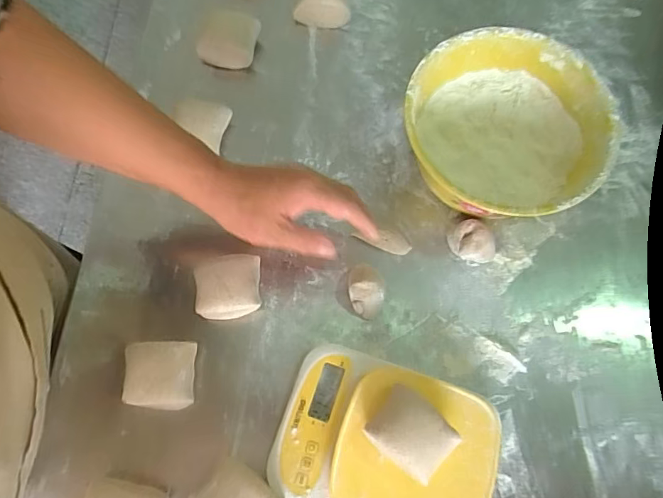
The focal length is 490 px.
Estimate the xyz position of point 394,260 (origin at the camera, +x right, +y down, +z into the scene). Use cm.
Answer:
(6.8, 1.3, 53.1)

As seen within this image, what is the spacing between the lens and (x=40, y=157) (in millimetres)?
1386

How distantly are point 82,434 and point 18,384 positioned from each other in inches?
7.24

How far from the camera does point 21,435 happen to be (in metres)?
0.337

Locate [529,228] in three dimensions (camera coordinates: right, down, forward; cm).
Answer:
(22.0, -2.3, 54.5)

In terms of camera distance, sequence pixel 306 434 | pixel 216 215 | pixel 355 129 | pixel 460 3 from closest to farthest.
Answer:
pixel 216 215
pixel 306 434
pixel 355 129
pixel 460 3

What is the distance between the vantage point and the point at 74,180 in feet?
4.527

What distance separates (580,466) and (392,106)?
16.89 inches

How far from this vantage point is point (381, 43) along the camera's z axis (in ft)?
2.017

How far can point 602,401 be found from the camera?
48.9cm

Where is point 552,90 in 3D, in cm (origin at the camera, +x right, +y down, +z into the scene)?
(24.1, -17.3, 53.6)

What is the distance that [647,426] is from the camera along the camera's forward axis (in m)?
0.481

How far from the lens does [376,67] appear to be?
604 millimetres

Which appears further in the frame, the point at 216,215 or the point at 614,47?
the point at 614,47

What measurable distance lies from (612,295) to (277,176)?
1.245ft

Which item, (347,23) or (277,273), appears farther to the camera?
(347,23)

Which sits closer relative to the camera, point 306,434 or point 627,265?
point 306,434

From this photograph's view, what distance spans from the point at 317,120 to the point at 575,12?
0.368m

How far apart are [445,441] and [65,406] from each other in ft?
1.192

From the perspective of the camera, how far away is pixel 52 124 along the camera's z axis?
0.335m

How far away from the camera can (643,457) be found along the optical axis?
0.472 metres

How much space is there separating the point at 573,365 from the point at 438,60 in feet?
1.129

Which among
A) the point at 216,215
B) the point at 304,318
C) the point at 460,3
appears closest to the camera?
the point at 216,215
